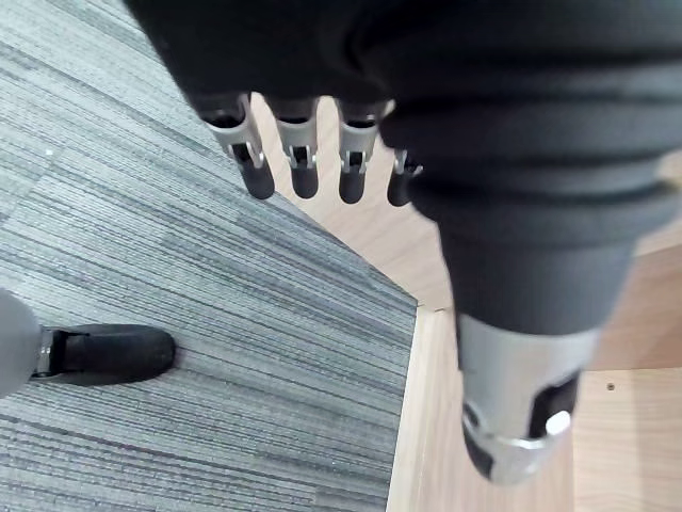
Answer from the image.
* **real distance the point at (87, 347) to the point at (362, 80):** 0.42m
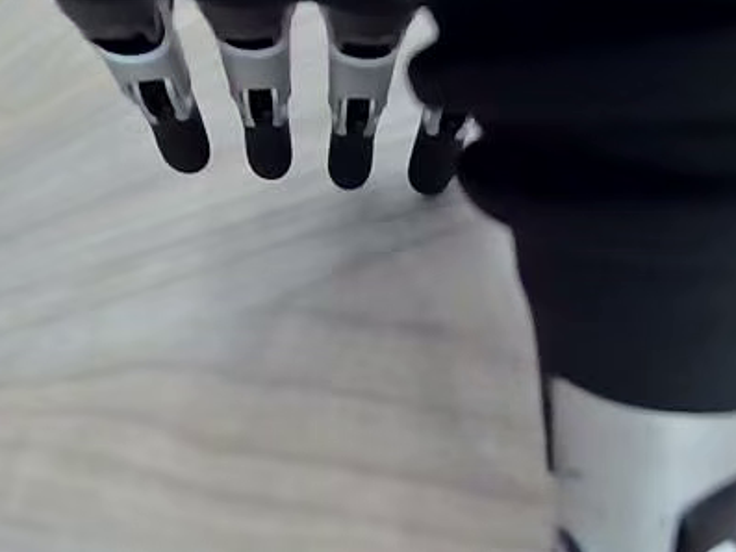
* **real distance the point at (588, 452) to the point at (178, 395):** 0.18m
